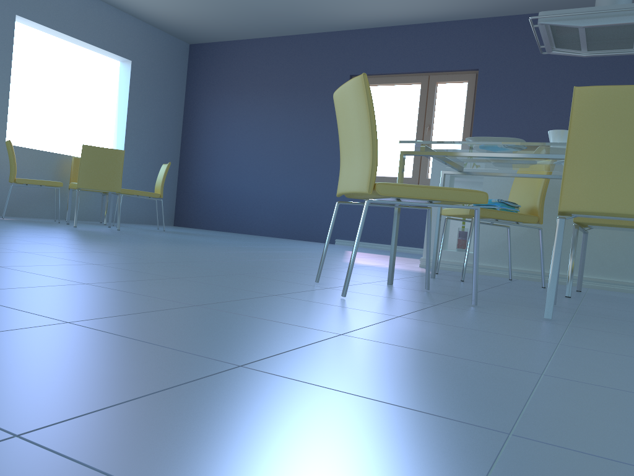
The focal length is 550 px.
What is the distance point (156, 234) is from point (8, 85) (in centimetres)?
231

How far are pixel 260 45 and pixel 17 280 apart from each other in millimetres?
6089

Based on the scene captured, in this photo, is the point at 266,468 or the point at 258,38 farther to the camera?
the point at 258,38

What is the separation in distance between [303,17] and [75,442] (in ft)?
20.4

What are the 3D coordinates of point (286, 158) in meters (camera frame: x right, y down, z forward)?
(-0.37, -0.98, 6.76)

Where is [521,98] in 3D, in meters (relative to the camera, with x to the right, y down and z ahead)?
(2.04, -1.39, 5.48)

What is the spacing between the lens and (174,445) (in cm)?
52

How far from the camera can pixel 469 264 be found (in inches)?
138

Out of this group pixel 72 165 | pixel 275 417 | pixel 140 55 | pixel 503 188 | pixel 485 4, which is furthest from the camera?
pixel 140 55

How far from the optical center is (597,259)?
318 centimetres

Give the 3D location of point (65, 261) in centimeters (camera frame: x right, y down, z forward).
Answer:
(-92, 8, 200)

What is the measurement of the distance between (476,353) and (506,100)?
5.02 meters

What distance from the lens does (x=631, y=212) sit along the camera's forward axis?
1579 mm

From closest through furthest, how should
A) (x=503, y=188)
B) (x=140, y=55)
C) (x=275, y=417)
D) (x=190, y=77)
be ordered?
(x=275, y=417) < (x=503, y=188) < (x=140, y=55) < (x=190, y=77)

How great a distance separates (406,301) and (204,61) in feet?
21.1

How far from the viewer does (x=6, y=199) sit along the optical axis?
5.47 meters

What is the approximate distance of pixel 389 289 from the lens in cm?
208

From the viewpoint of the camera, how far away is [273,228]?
6.82 meters

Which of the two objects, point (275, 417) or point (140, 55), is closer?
point (275, 417)

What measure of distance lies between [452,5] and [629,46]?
2.25 m

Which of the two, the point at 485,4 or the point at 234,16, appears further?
the point at 234,16

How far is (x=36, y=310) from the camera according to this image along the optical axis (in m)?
1.09

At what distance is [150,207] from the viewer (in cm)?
717
